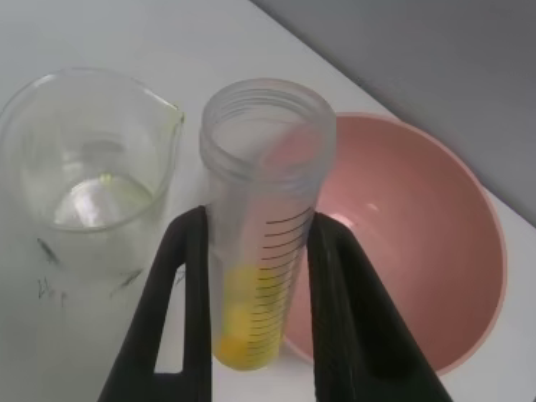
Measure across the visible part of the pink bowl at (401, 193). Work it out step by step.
Physical size ≈ 13.9 cm
Edge pixels: (339, 115), (492, 325)
Apparent size = sqrt((492 - 339)^2 + (325 - 115)^2) = 260 px
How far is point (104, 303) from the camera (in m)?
0.286
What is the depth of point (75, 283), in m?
0.287
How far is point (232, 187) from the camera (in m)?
0.110
